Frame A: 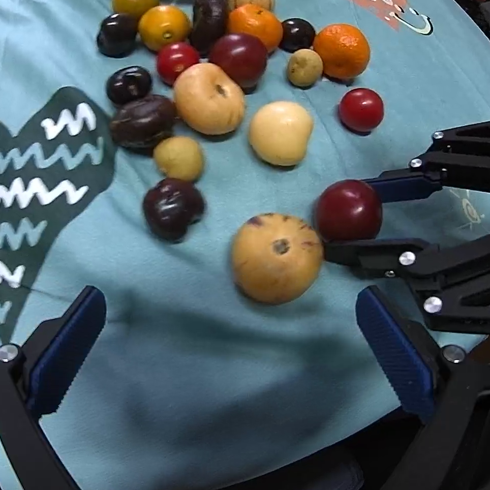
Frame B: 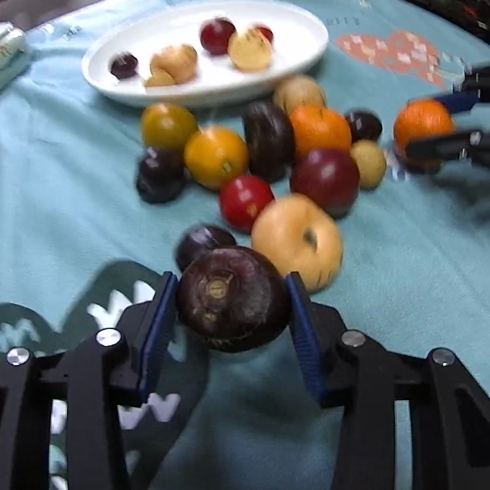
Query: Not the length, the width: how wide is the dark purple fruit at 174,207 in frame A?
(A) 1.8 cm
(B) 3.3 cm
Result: B
